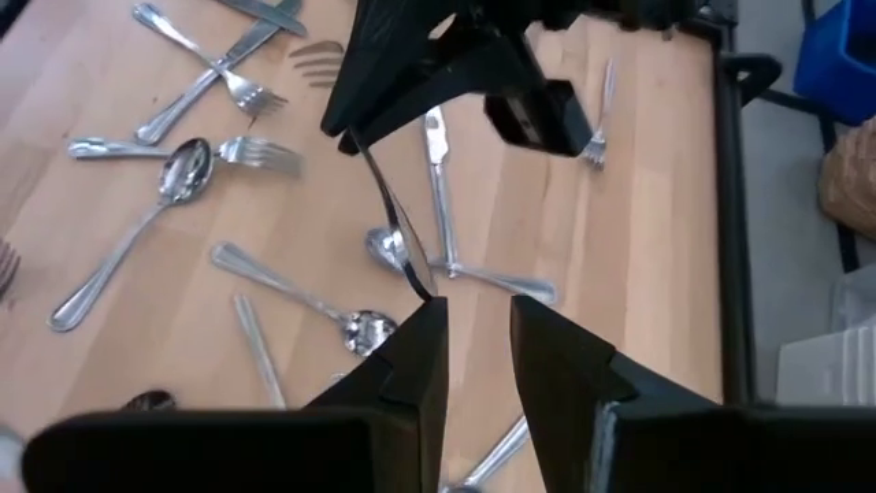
(1) To bring the fork @ (253, 97) to the middle of the view, should the viewport pan right or left?
Solution: left
(2) Viewed upside down, would the fork @ (253, 97) look lower in the photo than the spoon @ (186, 171)?
Solution: yes
(3) Which has less clearance from the photo's top edge, the fork @ (253, 97) or the spoon @ (186, 171)?
Solution: the fork
(4) Does moving the fork @ (253, 97) to the image centre require decreasing its x-coordinate?
Solution: no
